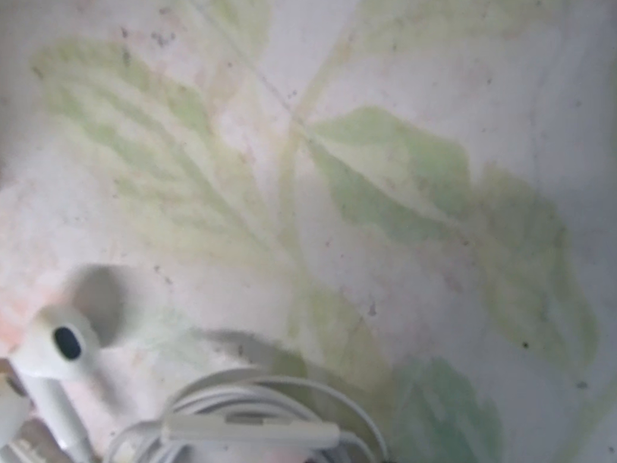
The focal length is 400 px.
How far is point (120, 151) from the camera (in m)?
0.083
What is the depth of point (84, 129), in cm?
8.2
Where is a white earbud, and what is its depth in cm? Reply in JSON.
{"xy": [56, 352], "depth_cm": 8.6}
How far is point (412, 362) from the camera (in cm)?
9.0
